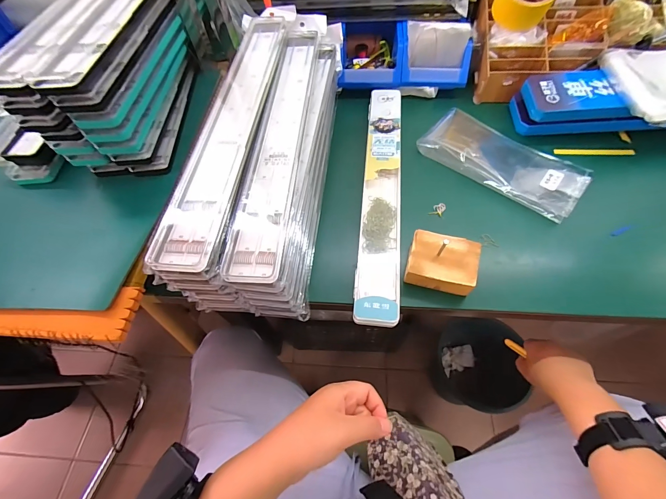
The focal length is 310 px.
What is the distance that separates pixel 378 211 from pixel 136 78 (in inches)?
14.68

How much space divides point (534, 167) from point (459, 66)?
240mm

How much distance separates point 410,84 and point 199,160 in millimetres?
431

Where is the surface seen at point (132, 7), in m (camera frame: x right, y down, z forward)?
(-0.275, -0.332, 0.426)

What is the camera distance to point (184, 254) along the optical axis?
0.31 metres

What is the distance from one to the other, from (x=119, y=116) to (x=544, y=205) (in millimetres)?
585

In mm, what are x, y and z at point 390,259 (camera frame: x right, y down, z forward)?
(80, 14, 428)

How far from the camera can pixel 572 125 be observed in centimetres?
51.6

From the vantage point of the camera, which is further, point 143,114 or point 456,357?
point 456,357

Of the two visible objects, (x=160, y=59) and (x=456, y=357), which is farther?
(x=456, y=357)

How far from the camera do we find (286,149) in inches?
15.85

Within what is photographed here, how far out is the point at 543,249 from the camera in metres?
0.43

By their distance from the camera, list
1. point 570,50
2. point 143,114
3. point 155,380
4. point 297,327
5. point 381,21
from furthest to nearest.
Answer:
point 155,380 → point 297,327 → point 381,21 → point 570,50 → point 143,114

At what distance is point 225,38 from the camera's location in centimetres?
55.9

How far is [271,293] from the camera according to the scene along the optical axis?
33.1 cm

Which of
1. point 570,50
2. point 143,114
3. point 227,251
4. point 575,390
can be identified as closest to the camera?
point 227,251

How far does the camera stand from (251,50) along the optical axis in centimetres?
48.0

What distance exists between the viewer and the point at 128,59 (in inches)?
15.79

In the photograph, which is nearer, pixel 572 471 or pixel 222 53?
pixel 572 471

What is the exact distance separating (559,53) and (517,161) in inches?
8.42

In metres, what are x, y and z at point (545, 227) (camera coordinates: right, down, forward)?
(0.310, -0.032, 0.454)

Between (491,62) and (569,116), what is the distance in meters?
0.16

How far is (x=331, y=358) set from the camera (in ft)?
3.53
